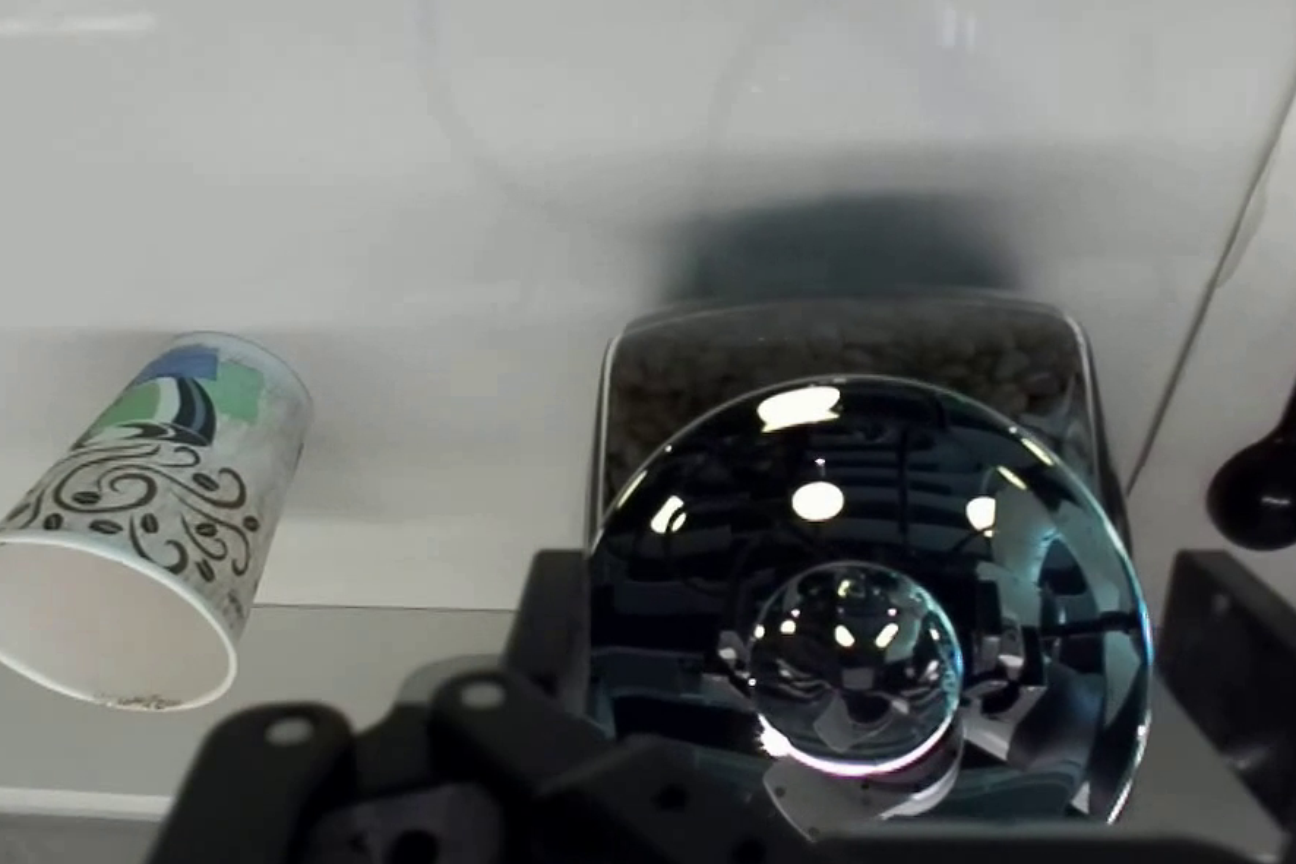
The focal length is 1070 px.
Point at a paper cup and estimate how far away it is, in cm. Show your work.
Position in the image: (98, 592)
Opposite edges: (34, 680), (310, 402)
Size in the image = √((310 - 34)² + (680 - 402)²) = 392 px
Actual size ≈ 13.1 cm
Depth = focal length × actual size / size in the image = 1070 × 13.1 / 392 = 35.8 cm
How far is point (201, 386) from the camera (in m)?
0.37
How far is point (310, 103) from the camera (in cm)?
32.3
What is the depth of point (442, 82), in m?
0.31
